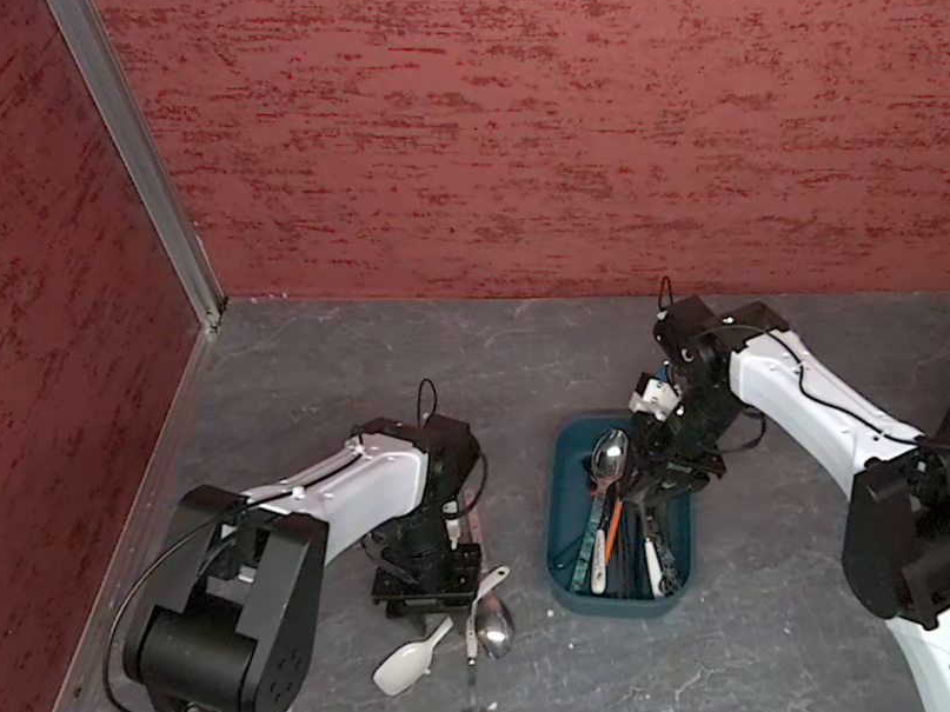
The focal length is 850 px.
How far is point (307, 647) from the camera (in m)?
0.537
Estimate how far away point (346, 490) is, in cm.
59.5
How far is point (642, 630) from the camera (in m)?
0.925
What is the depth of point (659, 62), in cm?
97.5
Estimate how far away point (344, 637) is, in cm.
91.5
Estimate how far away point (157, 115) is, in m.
1.031
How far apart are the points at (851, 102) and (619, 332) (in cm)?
42.4
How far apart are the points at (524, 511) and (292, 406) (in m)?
0.347
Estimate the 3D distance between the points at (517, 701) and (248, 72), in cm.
76.8
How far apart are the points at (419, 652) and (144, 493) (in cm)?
45.6
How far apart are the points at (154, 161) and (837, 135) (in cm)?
84.6
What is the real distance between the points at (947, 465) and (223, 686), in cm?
50.7
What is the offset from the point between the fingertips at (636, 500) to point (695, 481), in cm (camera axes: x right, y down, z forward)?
5.9, -2.8, -5.7
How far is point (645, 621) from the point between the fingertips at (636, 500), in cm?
13.2
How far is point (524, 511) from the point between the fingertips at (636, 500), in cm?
14.2
